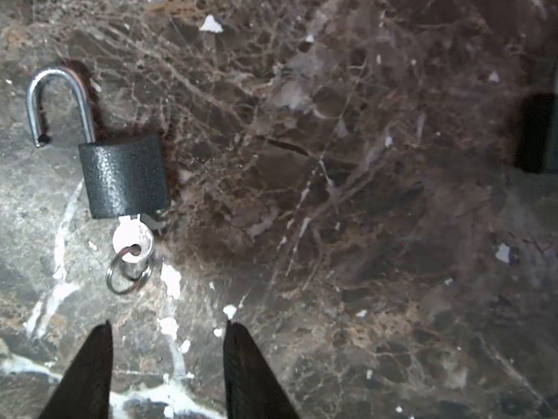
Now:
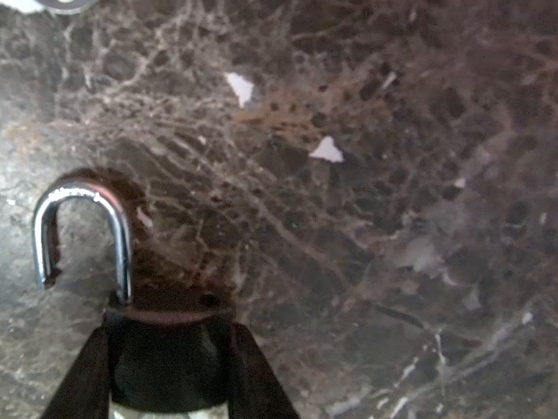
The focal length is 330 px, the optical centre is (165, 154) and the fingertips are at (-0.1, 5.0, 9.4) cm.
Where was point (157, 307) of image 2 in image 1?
[110, 143]
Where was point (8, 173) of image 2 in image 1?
[6, 62]
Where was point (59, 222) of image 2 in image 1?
[42, 94]
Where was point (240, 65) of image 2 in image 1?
out of view
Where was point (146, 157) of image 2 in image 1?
[92, 42]
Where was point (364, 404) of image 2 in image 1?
[276, 224]
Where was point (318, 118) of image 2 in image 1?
[200, 3]
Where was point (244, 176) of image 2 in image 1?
[158, 48]
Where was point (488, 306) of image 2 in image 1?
[355, 133]
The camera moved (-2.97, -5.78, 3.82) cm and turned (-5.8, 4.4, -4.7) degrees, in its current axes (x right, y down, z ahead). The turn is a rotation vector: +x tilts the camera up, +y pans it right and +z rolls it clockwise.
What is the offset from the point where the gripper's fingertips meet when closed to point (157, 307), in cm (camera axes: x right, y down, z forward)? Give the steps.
In image 1: (110, 143)
Lens distortion: small
With the camera's turn undone = (110, 143) rotated by (5.8, -4.4, 4.7) degrees = (85, 103)
Shift in y = 103 - 307 = -204 px
Pixels from centre = 103 - 154 = -51 px
Depth = (focal length · move down - pixels from centre · move ahead) / shift = (330 · (-5.78) - (-51) · 3.82) / (-204) = (-1907.4 - (-194.82)) / (-204) = -1712.58 / (-204) = 8.4 cm
Right of the camera ≈ -0.2 cm
Down from the camera ≈ 3.7 cm
From the fingertips = (right, down, depth) - fingertips = (-0.2, 3.7, 8.4) - (-0.1, 5.0, 9.4) = (-0.1, -1.3, -1.0) cm
Between the fingers? maybe
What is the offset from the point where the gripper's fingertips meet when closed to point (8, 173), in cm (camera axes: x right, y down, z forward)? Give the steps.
In image 1: (6, 62)
Lens distortion: small
With the camera's turn undone = (6, 62) rotated by (5.8, -4.4, 4.7) degrees = (-23, 5)
Shift in y = 5 - 173 = -168 px
Pixels from centre = 5 - 154 = -149 px
Depth = (focal length · move down - pixels from centre · move ahead) / shift = (330 · (-5.78) - (-149) · 3.82) / (-168) = (-1907.4 - (-569.18)) / (-168) = -1338.22 / (-168) = 8.0 cm
Right of the camera = (x - centre x) · depth / focal length = (8 - 165) · 8.0 / 330 = -3.8 cm
Down from the camera = (y - centre y) · depth / focal length = (173 - 154) · 8.0 / 330 = 0.5 cm
From the fingertips = (right, down, depth) - fingertips = (-3.8, 0.5, 8.0) - (-0.1, 5.0, 9.4) = (-3.7, -4.5, -1.4) cm
Between the fingers? no
